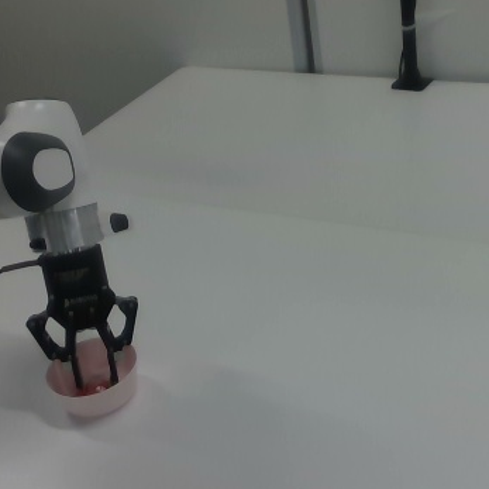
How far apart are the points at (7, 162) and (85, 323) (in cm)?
24.6
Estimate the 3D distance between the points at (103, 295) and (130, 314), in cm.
4.1
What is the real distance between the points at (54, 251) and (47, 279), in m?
0.037
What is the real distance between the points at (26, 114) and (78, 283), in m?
0.208
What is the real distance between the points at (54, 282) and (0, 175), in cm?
17.5
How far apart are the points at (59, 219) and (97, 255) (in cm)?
7.0
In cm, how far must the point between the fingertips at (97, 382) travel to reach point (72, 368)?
3.8
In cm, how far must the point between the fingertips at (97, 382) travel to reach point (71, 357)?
5.1
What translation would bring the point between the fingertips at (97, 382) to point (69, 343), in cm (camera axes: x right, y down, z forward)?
-2.8, -5.3, -3.1
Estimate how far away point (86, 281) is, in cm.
103.7
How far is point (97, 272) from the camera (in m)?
1.050
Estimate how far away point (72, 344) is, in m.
1.066
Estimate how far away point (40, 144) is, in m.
0.940
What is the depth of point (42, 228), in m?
1.013
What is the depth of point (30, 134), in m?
0.946
